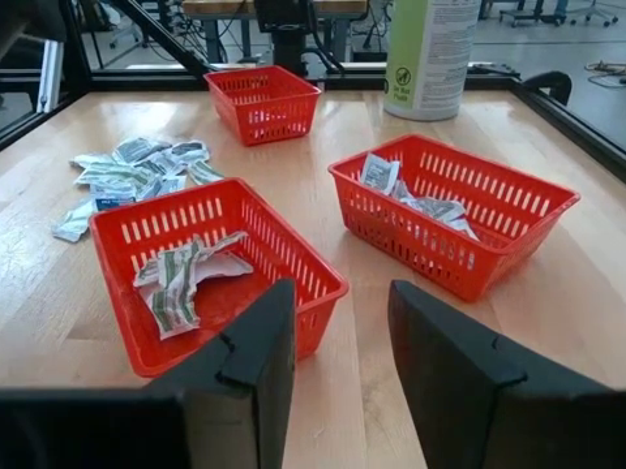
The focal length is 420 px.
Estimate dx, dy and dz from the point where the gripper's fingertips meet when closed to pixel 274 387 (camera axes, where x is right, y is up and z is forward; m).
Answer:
(-0.013, -0.009, -0.033)

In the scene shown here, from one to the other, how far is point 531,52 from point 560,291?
142.34 inches

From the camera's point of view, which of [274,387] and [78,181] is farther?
[78,181]

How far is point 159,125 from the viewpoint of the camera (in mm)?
566

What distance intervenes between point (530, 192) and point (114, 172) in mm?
384

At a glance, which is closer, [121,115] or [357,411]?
[357,411]

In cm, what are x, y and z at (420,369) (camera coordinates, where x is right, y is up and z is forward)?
(2.1, -2.7, 8.5)

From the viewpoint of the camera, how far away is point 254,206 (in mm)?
303

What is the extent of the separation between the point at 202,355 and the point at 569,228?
1.235ft

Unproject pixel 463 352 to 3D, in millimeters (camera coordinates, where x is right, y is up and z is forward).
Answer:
(24, -19, 70)

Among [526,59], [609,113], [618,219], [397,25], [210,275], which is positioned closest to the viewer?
[210,275]

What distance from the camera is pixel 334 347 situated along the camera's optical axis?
260 millimetres

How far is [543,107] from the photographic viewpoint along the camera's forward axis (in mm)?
584

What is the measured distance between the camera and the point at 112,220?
280 mm

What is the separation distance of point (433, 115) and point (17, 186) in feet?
1.618

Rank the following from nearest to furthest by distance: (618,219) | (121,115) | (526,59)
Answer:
1. (618,219)
2. (121,115)
3. (526,59)

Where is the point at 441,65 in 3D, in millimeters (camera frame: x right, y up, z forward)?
(157, 207, 527)

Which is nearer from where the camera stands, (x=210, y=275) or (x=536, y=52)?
(x=210, y=275)

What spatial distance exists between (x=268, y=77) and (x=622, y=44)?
4039 mm

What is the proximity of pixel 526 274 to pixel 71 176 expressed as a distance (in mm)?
441

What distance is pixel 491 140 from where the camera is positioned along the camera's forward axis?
1.690 ft

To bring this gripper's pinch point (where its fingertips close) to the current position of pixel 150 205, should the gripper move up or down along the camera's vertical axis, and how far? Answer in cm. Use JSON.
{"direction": "up", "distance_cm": 3.9}

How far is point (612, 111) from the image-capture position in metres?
2.454

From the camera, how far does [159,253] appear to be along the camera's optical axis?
11.38 inches

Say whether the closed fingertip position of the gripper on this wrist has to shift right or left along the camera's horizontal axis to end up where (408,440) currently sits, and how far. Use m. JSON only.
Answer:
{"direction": "right", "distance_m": 0.041}

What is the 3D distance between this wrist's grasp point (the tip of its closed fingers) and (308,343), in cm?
13.8

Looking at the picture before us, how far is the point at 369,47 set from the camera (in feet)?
8.159
